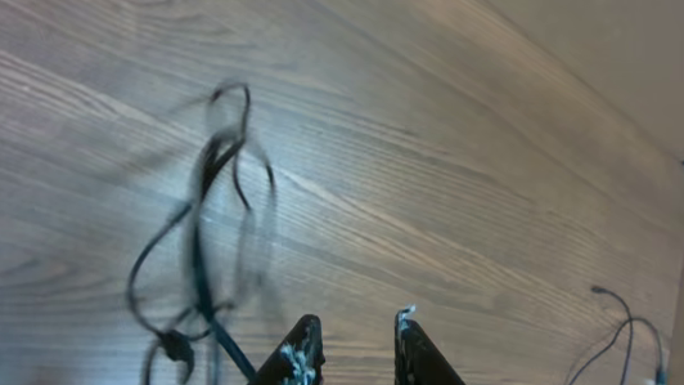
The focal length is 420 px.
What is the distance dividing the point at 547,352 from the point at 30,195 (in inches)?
29.11

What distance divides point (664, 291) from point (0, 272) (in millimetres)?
1100

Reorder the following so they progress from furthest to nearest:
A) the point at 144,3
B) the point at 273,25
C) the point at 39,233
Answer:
the point at 273,25
the point at 144,3
the point at 39,233

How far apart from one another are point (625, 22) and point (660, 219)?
48.1cm

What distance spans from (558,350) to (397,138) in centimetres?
47.2

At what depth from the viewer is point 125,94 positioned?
16.73 inches

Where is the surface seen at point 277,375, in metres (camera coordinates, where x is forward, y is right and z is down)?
(0.067, -0.010, 0.029)

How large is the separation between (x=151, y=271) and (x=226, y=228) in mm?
84

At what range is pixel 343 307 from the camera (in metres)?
0.52

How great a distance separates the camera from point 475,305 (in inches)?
24.18

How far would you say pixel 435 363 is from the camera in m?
0.07

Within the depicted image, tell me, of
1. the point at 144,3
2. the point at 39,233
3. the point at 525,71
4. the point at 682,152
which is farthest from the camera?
the point at 682,152

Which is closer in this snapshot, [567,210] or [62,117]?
[62,117]

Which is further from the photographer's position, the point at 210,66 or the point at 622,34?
the point at 622,34

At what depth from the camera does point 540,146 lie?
2.262 ft

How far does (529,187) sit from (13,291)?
2.213 feet

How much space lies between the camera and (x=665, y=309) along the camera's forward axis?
0.85 m

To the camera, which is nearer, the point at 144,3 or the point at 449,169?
the point at 144,3

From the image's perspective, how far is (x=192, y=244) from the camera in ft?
1.47

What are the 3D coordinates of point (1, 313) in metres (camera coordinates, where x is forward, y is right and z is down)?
(0.379, -0.296, 0.106)

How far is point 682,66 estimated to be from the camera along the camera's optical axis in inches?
24.83

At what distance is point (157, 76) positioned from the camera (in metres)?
0.44

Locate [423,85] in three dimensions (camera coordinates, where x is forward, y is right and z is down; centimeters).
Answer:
(58.7, 11.6, -15.2)
